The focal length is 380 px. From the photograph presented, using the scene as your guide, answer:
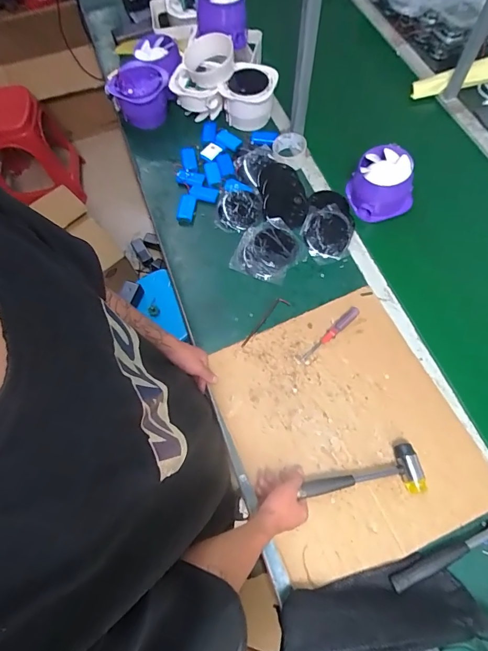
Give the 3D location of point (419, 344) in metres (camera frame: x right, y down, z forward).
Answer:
(0.353, 0.038, 0.764)

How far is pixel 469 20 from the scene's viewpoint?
3.307 feet

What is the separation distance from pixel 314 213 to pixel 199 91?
17.87 inches

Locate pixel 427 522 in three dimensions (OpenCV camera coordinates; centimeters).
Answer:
(31.1, 33.4, 64.4)

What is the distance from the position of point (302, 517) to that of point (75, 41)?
7.272ft

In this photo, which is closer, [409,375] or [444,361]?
[409,375]

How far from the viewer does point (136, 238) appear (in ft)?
5.998

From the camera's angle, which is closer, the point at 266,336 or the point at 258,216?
the point at 266,336

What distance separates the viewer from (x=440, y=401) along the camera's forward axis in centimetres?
72.2

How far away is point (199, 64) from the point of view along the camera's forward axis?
1032 millimetres

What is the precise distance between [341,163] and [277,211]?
55.7 cm

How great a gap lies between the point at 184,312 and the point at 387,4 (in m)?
1.127

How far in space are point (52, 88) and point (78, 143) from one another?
0.854ft

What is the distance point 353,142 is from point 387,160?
1.476ft

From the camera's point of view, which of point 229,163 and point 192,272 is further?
point 229,163

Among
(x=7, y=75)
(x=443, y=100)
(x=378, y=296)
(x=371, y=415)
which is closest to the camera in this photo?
(x=371, y=415)

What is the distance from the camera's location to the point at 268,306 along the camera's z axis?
814 mm

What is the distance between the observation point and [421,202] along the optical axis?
104.7 cm

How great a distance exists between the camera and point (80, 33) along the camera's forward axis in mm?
1808

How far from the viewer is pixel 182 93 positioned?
99.3 cm

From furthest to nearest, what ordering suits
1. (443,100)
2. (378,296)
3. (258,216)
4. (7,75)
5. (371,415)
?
1. (7,75)
2. (443,100)
3. (258,216)
4. (378,296)
5. (371,415)

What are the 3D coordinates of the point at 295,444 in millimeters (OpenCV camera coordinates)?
(94, 220, 700)

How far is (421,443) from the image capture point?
0.696m
